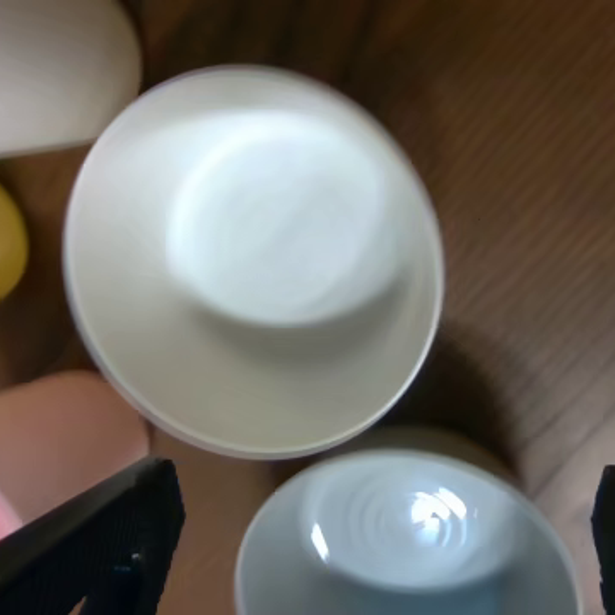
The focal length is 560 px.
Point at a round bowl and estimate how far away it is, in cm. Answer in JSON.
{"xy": [265, 378], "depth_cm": 21.9}
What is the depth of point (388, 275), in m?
0.21
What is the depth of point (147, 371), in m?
0.19
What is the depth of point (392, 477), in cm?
22.9
